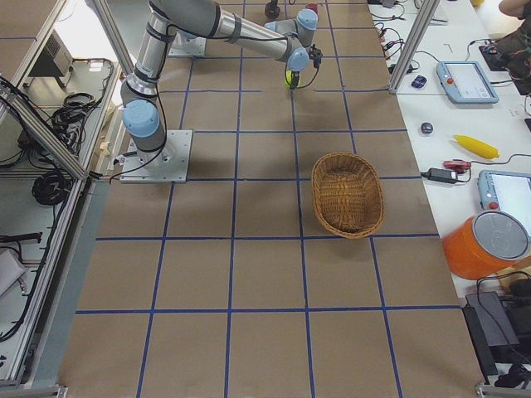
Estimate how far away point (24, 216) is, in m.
1.84
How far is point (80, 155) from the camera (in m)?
2.04
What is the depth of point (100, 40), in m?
1.27
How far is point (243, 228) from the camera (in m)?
1.08
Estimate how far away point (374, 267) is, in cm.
100.6
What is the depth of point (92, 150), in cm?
211.6
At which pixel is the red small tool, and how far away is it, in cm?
(457, 165), 127.2 cm
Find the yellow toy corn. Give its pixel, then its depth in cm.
(483, 150), 129.7 cm
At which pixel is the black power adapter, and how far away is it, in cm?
(439, 174), 125.8 cm
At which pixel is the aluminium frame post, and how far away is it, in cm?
(426, 16), 109.9 cm
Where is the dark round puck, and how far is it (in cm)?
(426, 128), 138.3 cm
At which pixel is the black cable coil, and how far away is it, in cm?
(51, 188), 195.0 cm
